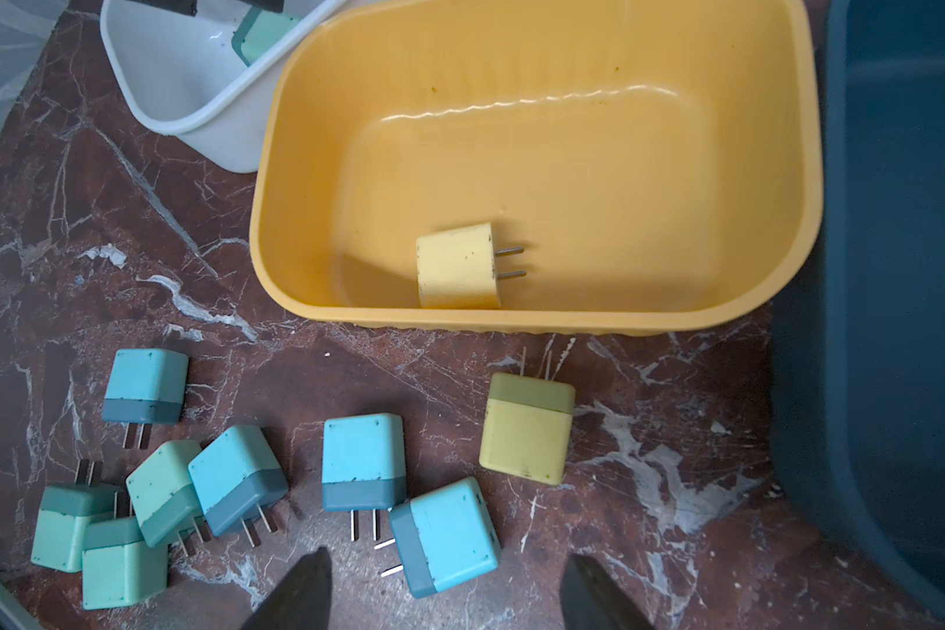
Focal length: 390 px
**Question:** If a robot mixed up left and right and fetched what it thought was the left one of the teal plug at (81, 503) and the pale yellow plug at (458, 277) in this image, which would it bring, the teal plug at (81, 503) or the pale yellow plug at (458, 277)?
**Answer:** the pale yellow plug

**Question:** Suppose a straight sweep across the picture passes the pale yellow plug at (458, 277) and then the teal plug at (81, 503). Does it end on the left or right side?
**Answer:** left

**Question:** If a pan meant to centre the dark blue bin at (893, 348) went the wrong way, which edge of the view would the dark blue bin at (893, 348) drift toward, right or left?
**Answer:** right

